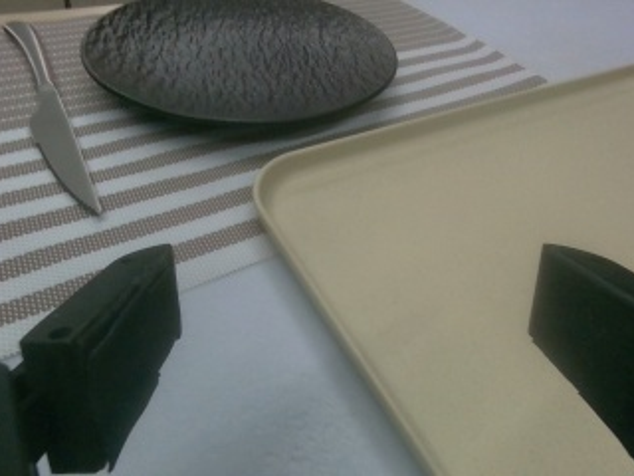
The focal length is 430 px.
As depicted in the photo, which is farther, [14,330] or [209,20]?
[209,20]

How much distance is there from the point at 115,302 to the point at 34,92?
26.5 cm

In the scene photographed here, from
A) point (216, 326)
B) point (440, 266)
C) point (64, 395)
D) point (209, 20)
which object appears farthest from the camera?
point (209, 20)

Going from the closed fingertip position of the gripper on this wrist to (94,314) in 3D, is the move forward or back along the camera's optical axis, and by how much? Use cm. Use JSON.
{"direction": "back", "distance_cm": 4.8}

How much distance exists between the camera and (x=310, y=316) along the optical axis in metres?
0.179

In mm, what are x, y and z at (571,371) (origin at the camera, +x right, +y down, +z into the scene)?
(49, 26, 83)

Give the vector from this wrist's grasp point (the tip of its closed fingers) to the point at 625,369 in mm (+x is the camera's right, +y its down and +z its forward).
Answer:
(43, 14, -42)

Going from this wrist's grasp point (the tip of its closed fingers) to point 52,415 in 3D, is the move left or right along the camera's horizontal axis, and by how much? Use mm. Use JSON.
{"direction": "left", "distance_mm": 47}

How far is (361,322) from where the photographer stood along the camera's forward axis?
0.178 m

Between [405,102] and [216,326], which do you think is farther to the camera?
[405,102]

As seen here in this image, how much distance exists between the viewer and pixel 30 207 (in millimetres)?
200

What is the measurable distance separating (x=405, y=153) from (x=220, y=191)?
0.110m

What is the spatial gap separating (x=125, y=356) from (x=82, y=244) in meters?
0.141

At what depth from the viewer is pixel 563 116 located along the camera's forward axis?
0.309 meters

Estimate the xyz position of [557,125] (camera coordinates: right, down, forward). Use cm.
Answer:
(16.8, -7.8, 30.0)

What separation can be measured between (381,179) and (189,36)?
0.192 m

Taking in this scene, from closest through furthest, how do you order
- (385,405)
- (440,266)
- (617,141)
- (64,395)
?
(64,395) → (385,405) → (440,266) → (617,141)

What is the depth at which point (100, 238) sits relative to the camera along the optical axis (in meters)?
0.192

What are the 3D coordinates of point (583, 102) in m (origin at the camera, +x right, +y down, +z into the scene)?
(0.203, -0.104, 0.328)

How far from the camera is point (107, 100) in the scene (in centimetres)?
26.9

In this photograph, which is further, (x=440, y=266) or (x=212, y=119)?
(x=212, y=119)

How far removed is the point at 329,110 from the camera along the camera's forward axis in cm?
24.8

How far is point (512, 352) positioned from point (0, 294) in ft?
0.683

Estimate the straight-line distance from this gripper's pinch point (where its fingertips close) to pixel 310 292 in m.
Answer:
0.066

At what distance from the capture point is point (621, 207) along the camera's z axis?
24.8 cm

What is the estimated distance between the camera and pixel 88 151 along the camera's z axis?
0.761 feet

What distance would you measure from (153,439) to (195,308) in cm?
5.1
